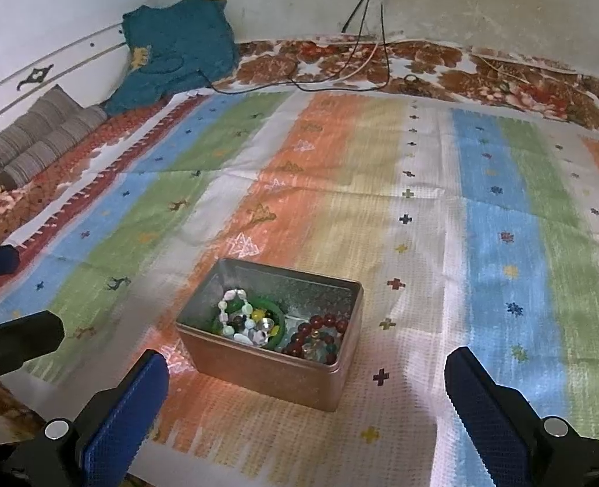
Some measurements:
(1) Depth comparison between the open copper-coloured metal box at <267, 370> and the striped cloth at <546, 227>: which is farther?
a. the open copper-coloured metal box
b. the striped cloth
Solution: b
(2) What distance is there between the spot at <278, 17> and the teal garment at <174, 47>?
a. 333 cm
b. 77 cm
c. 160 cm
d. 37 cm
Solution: d
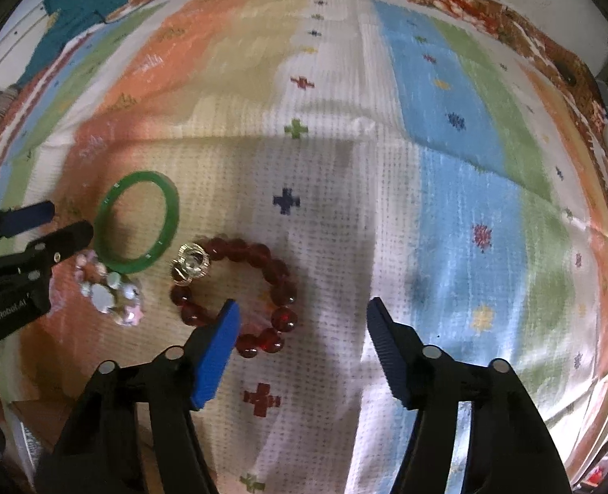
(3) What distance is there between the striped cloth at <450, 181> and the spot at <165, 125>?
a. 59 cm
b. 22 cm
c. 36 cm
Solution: b
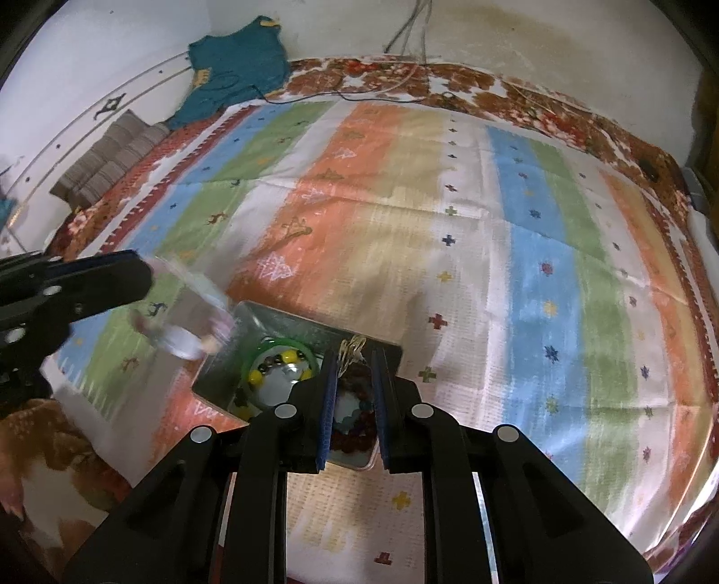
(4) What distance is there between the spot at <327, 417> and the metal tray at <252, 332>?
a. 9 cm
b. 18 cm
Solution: b
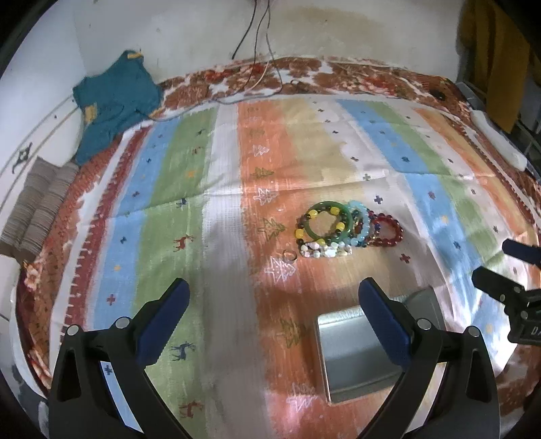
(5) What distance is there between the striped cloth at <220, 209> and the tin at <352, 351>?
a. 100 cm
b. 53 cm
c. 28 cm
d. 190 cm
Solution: c
